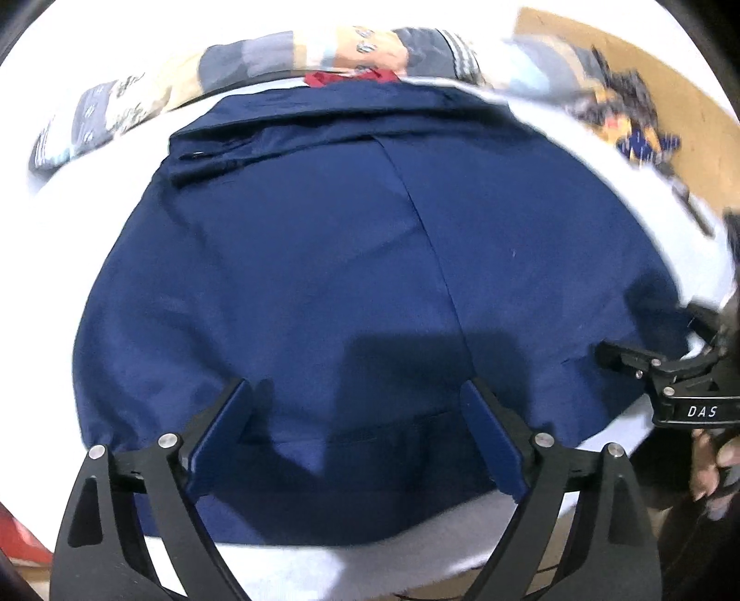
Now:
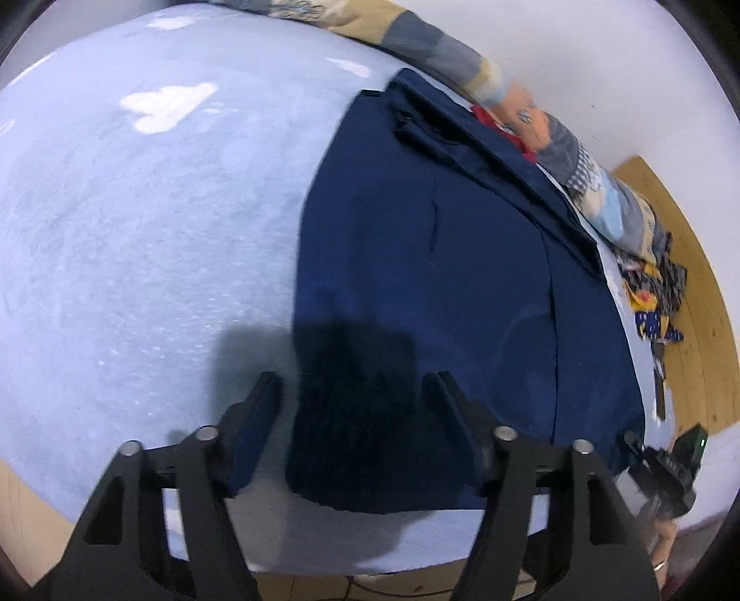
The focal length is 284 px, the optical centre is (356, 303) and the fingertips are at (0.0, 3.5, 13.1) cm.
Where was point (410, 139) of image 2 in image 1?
[185, 178]
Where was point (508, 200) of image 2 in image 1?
[329, 141]
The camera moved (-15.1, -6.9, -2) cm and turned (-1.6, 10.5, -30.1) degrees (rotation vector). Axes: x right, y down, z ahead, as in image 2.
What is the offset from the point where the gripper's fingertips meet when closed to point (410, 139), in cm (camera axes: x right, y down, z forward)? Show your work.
Same point in image 1: (185, 178)
Lens distortion: too large to triangulate
Depth by eye ≈ 21.3 cm
Right of the camera ≈ 4.7 cm
Down from the camera ≈ -14.1 cm
From the fingertips = (right, down, depth) − fingertips = (4.7, -14.1, 21.3) − (0.0, 3.5, 13.1) = (4.7, -17.6, 8.2) cm
Would closing now pinch that exact spot? no
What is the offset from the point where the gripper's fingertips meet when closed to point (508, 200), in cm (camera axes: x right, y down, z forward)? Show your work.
Same point in image 1: (329, 141)
Lens distortion: too large to triangulate
Depth by eye ≈ 25.8 cm
Right of the camera ≈ 16.3 cm
Down from the camera ≈ -11.0 cm
From the fingertips = (right, down, depth) − fingertips = (16.3, -11.0, 25.8) − (0.0, 3.5, 13.1) = (16.3, -14.5, 12.7) cm
Would closing now pinch that exact spot? no
